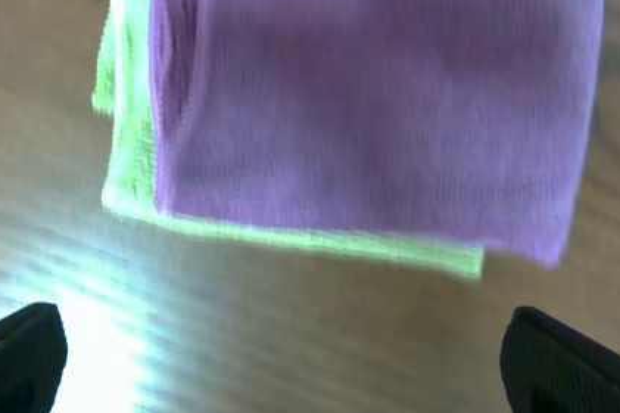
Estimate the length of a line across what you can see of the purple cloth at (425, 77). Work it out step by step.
Actual span ≈ 15.1 cm
Edge pixels: (151, 41), (590, 100)
Apparent span = √((590 - 151)² + (100 - 41)²) = 443 px
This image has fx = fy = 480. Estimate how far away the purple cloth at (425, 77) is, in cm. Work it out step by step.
Depth = focal length · actual span / apparent span = 480 · 15.1 / 443 = 16.4 cm
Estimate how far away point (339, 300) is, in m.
0.23
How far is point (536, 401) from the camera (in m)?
0.08
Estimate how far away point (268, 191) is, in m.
0.16
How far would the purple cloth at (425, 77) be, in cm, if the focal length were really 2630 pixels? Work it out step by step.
Depth = focal length · actual span / apparent span = 2630 · 15.1 / 443 = 89.6 cm
